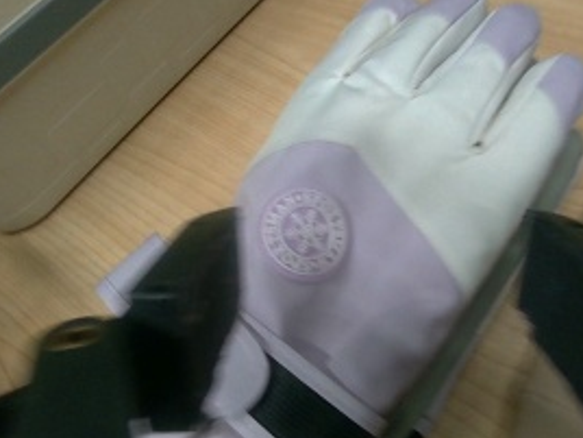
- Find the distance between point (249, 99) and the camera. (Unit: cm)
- About 28.2cm
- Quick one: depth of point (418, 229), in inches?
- About 5.6in
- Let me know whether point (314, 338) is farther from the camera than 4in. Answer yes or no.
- Yes
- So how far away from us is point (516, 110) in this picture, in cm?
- About 15.8cm
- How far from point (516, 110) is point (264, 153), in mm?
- About 90mm
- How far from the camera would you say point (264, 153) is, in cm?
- About 17.4cm
